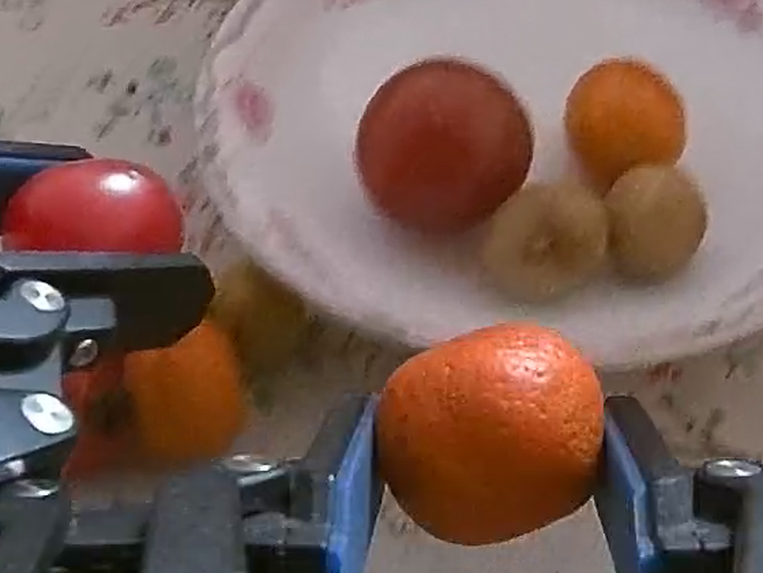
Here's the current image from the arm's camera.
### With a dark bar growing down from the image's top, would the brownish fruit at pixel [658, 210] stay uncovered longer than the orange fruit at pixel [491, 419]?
no

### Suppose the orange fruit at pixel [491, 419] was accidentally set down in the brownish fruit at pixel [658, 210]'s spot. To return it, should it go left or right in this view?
left

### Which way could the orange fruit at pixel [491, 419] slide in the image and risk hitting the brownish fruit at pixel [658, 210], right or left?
right

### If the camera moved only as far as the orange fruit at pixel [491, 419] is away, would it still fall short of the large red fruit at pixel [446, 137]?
yes

